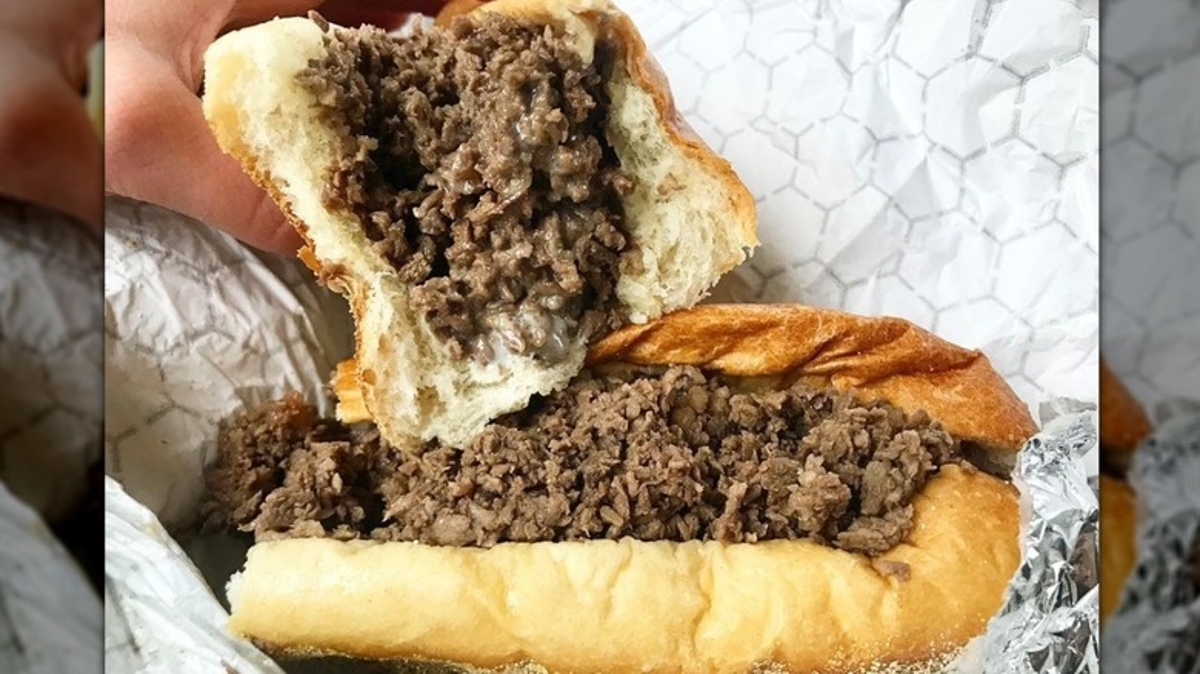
What's the end-to-end length of the ground beef meat at (594, 471)?

14.5 cm

Depth of the ground beef meat at (594, 471) from the viewer?

25.1 cm

